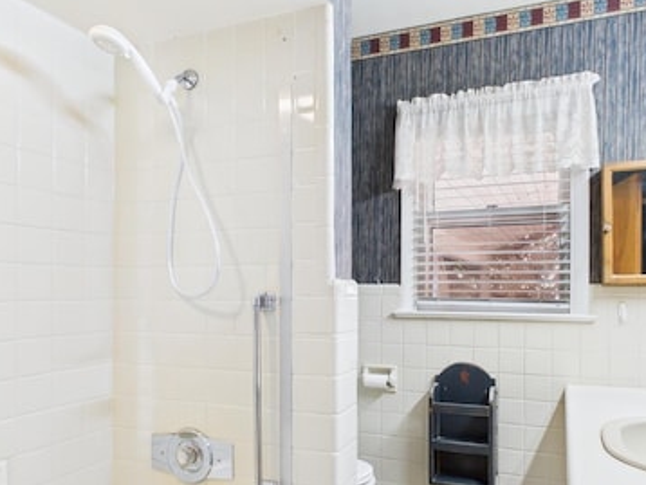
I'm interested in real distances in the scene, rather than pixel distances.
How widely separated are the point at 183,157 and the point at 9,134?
0.46 meters

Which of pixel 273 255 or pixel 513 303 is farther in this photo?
pixel 513 303

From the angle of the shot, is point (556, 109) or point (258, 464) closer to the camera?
point (258, 464)

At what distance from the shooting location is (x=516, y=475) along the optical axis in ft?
7.34

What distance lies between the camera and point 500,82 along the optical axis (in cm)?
237

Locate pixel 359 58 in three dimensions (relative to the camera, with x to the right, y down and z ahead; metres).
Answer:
(0.21, -0.96, 2.73)

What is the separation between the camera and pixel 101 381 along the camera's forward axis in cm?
180

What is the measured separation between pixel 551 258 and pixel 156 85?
1.76 meters

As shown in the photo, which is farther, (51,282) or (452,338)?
(452,338)

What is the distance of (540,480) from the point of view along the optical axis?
2.20m

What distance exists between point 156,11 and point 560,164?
5.44ft

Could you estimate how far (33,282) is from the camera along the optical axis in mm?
1595

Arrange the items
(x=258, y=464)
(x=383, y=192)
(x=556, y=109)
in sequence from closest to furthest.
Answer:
(x=258, y=464) → (x=556, y=109) → (x=383, y=192)

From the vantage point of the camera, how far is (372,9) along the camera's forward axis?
8.01 ft

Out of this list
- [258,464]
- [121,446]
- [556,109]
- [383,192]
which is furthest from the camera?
[383,192]

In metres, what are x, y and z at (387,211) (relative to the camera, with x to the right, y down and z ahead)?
(0.34, -0.15, 2.61)

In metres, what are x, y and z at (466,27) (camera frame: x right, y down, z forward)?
(0.70, -1.03, 2.46)

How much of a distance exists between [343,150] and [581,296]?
1312 millimetres

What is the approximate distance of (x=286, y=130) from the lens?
63.0 inches

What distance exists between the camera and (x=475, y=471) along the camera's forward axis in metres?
2.29

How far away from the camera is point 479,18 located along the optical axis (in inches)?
95.5

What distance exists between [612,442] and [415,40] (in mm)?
2030

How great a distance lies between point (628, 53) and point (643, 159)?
1.54ft
